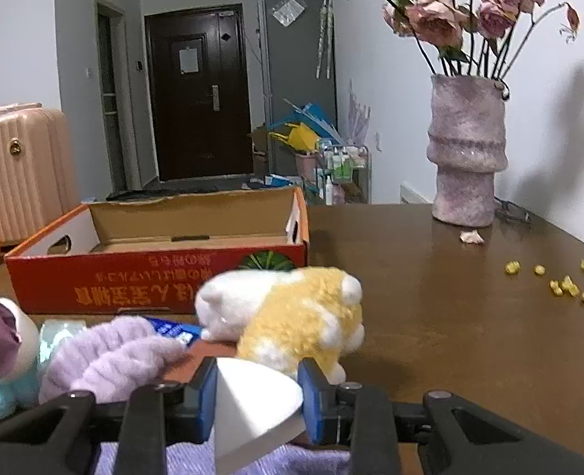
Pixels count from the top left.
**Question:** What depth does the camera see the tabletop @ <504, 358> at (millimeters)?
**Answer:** Around 302 mm.

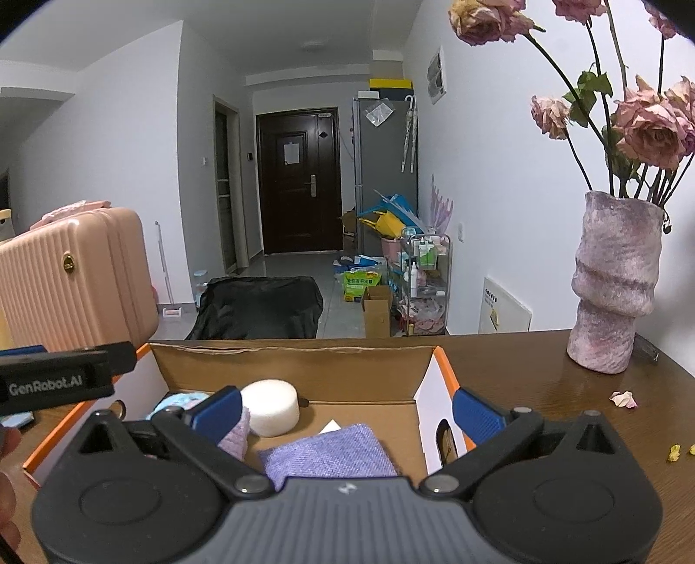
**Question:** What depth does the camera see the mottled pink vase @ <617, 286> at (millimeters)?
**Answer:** Around 297 mm.

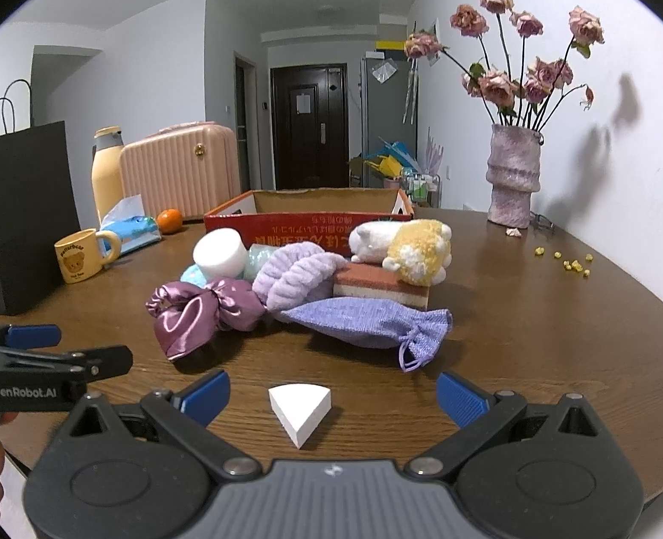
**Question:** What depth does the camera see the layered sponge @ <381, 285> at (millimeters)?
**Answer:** Around 316 mm.

